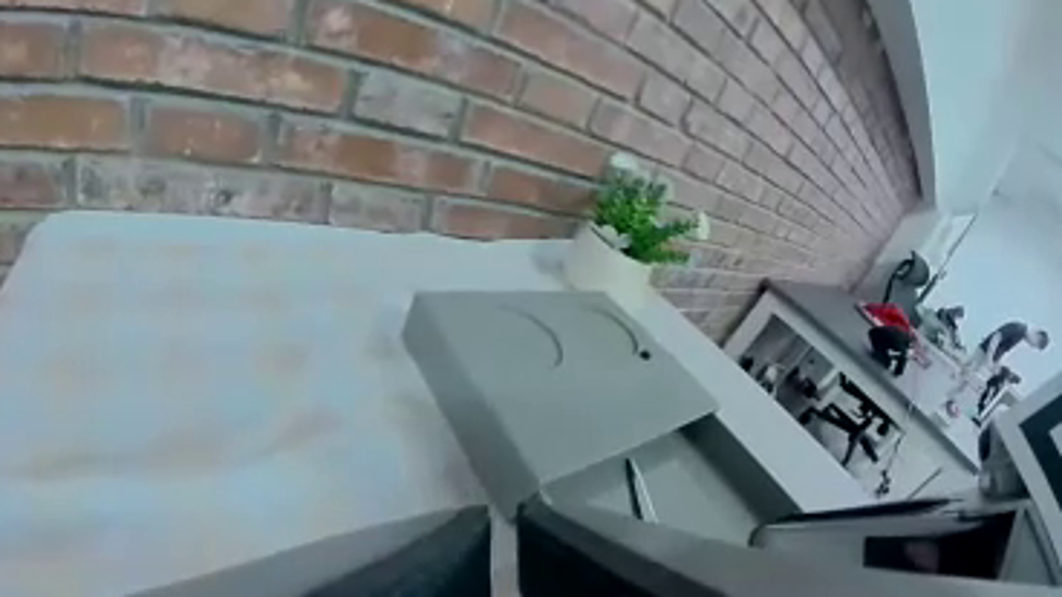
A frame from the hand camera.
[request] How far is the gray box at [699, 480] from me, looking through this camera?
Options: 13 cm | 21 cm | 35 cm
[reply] 35 cm
